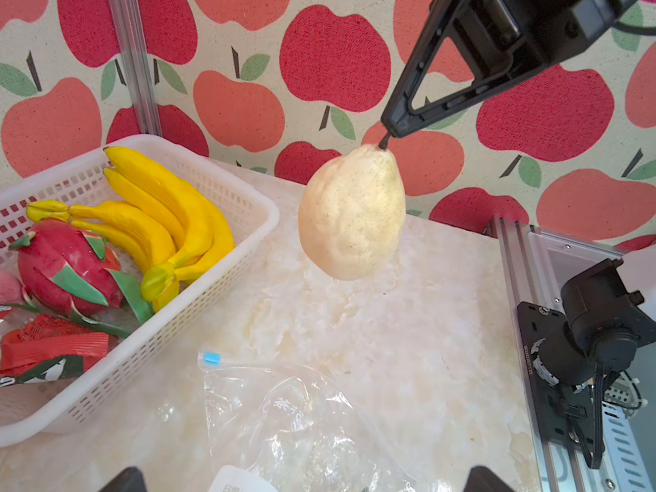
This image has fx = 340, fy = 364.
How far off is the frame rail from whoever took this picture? 22.9 inches
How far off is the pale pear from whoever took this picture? 7.5 inches
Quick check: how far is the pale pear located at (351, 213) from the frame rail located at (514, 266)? 20.1 inches
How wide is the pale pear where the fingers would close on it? 2.6 inches
